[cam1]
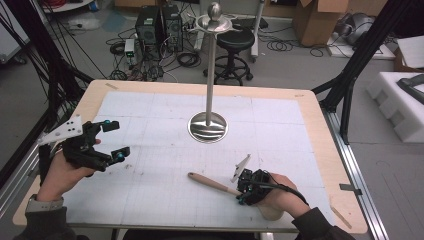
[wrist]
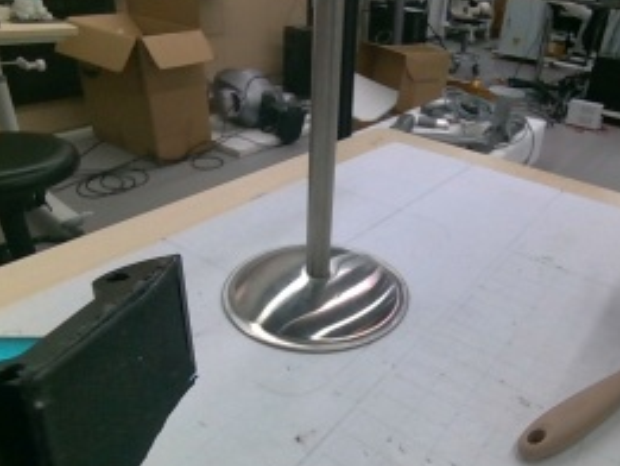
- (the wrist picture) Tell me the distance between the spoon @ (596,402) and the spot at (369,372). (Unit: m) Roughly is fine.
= 0.15
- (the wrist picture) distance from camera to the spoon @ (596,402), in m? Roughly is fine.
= 0.30
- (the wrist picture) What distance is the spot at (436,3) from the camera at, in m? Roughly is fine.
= 3.83
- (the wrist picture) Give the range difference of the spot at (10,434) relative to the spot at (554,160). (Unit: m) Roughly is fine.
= -2.67
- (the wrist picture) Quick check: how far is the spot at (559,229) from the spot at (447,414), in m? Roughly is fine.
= 0.34
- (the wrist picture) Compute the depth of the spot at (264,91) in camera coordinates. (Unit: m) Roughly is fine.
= 2.80
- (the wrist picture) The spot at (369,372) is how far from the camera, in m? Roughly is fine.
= 0.35
